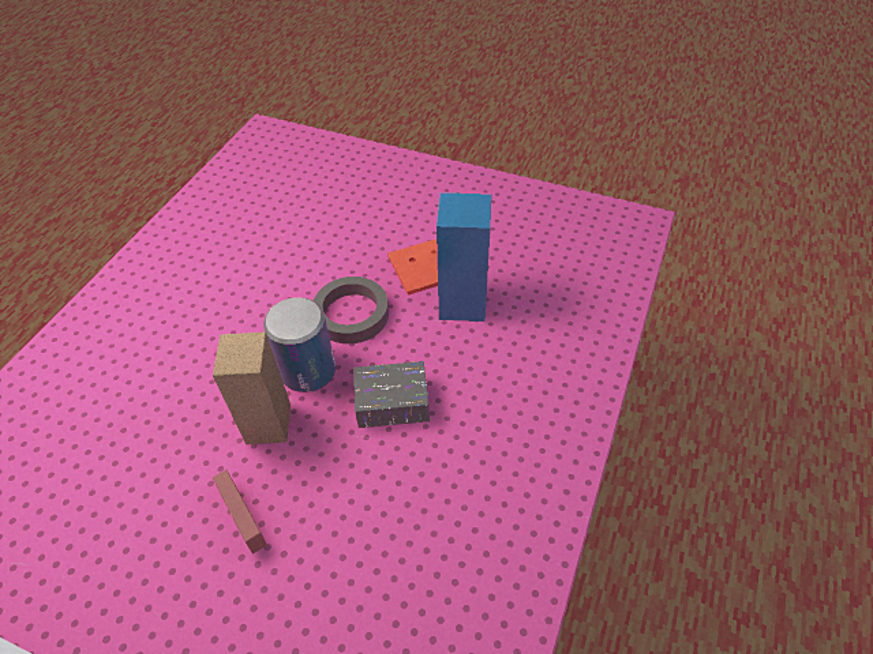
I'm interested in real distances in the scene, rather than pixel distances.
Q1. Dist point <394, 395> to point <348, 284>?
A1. roughly 216 mm

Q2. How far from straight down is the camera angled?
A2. roughly 39°

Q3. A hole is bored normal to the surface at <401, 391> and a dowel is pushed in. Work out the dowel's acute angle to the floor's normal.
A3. roughly 0°

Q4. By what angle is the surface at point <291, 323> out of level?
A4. roughly 0°

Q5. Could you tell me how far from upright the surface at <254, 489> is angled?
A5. roughly 90°

